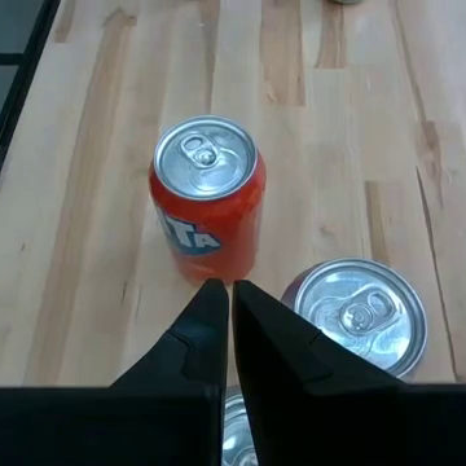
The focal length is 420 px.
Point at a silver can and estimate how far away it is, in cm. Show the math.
Location: (350, 295)
Endpoints: (308, 271), (424, 343)
Span in pixels = sqrt((424 - 308)^2 + (343 - 271)^2) = 137 px
Physical span: about 5.5 cm
Distance from the camera = focal length * physical span / span in pixels = 420 * 5.5 / 137 = 16.9 cm
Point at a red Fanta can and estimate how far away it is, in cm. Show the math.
Location: (209, 166)
Endpoints: (151, 190), (260, 205)
Span in pixels = sqrt((260 - 151)^2 + (205 - 190)^2) = 110 px
Physical span: about 5.9 cm
Distance from the camera = focal length * physical span / span in pixels = 420 * 5.9 / 110 = 22.5 cm
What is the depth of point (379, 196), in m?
0.337
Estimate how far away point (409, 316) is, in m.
0.175
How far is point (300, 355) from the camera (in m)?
0.066
